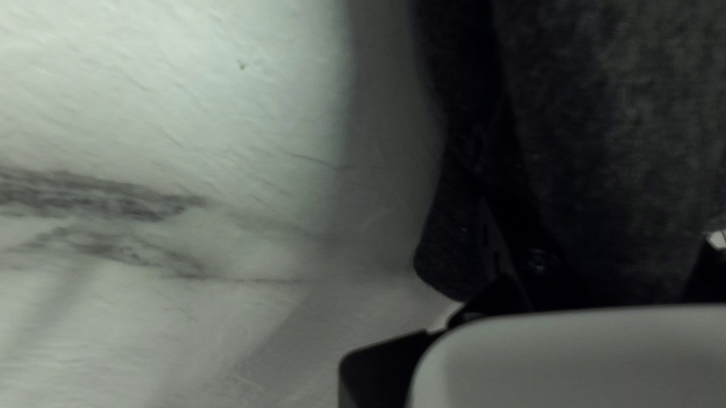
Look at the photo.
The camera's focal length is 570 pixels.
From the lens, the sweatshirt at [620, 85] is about 9.9 cm away.
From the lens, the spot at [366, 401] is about 9.3 cm away.
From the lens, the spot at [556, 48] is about 9.8 cm away.
